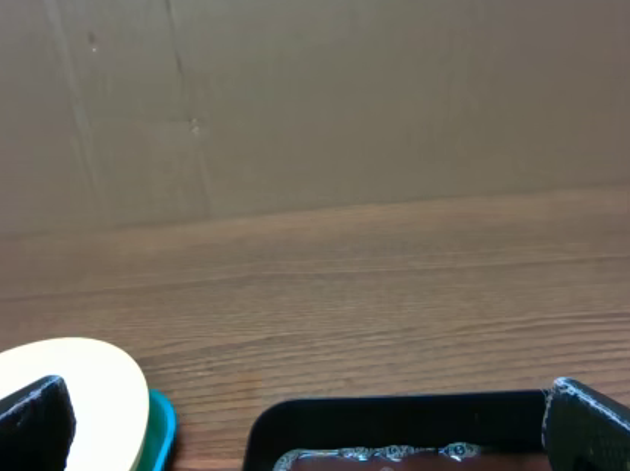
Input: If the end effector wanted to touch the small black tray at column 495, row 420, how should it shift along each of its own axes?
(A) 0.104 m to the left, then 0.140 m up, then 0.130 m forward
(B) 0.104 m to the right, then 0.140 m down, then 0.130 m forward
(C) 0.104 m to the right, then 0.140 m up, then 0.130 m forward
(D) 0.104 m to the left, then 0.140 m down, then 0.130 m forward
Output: B
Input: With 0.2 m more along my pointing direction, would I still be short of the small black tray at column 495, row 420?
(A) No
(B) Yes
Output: A
